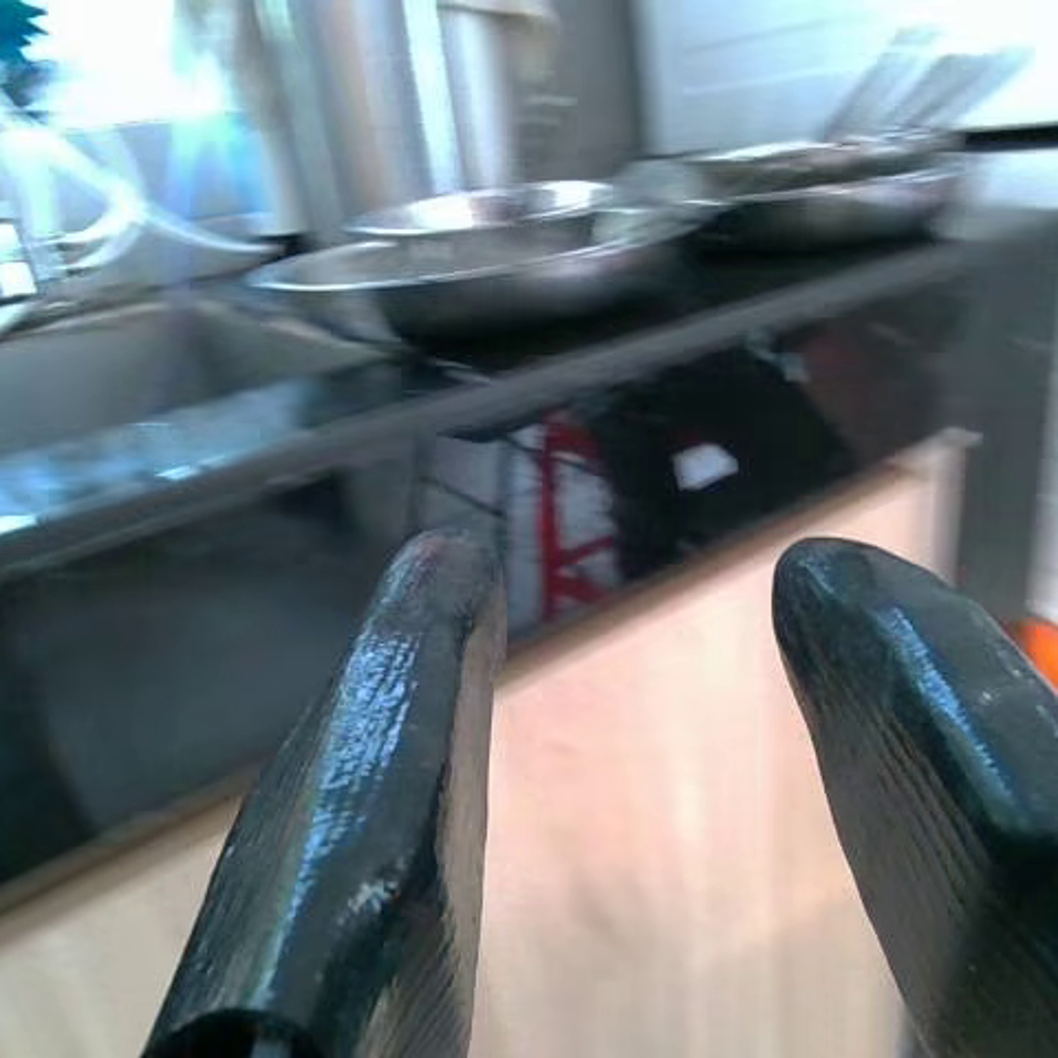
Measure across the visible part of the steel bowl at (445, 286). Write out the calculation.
True size ≈ 15.7 cm
Endpoints: (293, 306), (676, 257)
Size in the image = √((676 - 293)² + (306 - 257)²) = 386 px
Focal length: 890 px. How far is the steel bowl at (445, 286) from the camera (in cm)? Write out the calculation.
Depth = focal length · true size / size in the image = 890 · 15.7 / 386 = 36.2 cm
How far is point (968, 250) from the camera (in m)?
0.424
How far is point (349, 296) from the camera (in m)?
0.339
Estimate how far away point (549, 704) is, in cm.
36.2
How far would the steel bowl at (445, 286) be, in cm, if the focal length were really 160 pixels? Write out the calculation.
Depth = focal length · true size / size in the image = 160 · 15.7 / 386 = 6.5 cm
